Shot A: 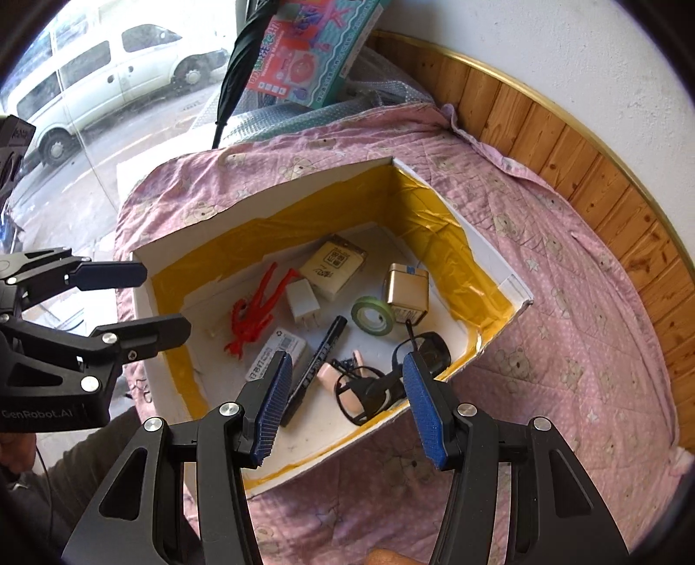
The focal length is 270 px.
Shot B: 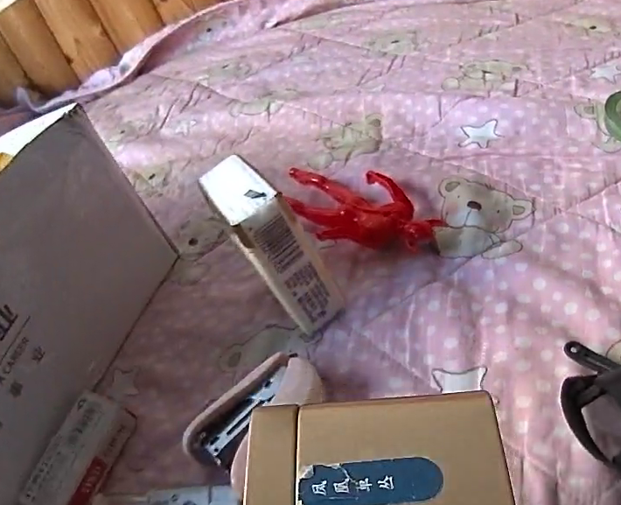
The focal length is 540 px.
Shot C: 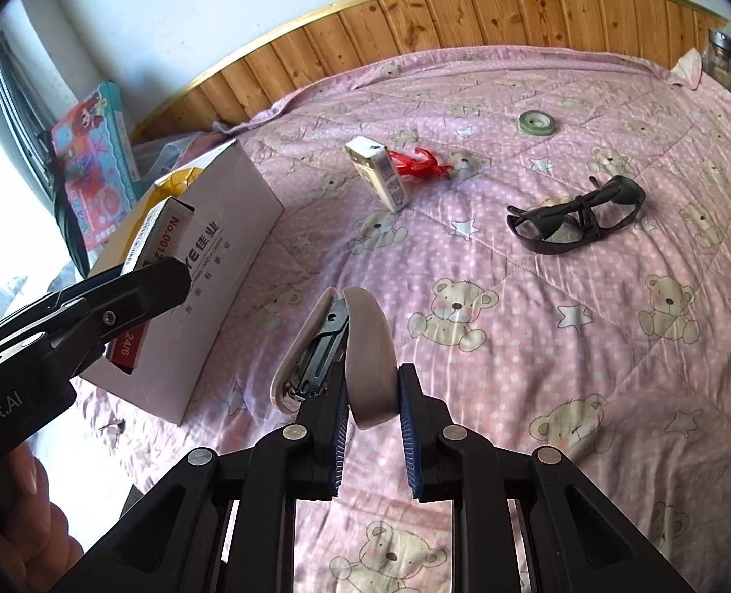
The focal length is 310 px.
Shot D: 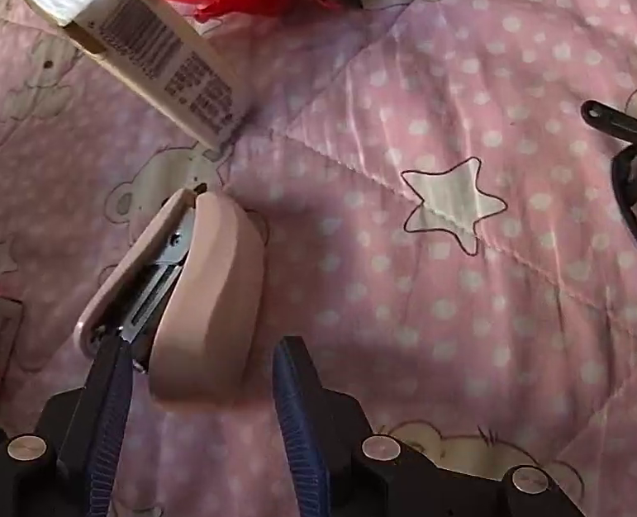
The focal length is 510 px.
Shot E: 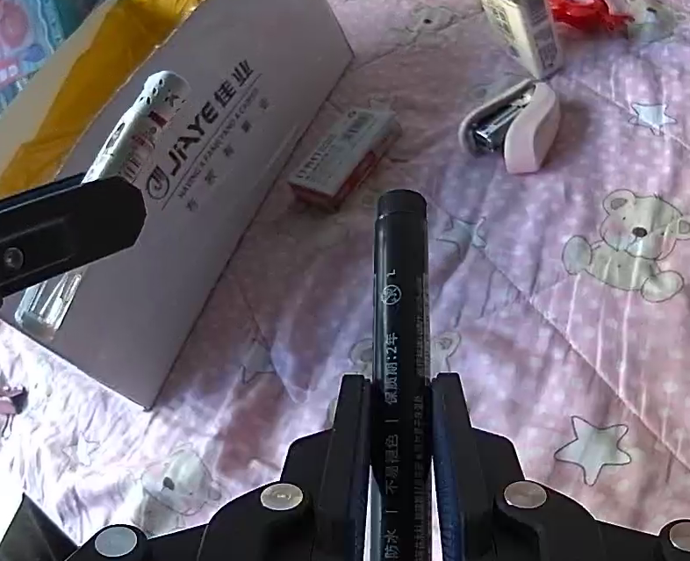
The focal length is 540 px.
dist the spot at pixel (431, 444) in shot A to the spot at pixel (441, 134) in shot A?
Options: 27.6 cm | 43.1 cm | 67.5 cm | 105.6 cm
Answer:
67.5 cm
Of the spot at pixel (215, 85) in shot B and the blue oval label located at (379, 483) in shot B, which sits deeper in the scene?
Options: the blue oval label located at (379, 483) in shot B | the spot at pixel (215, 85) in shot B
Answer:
the spot at pixel (215, 85) in shot B
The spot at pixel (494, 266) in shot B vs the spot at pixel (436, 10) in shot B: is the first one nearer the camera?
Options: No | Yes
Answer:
Yes
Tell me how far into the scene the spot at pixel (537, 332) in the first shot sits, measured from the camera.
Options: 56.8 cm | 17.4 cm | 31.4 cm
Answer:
31.4 cm
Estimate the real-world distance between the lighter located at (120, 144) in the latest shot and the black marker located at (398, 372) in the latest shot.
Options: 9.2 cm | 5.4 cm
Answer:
9.2 cm
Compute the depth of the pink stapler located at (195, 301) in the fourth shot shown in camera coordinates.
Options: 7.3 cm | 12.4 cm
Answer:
12.4 cm
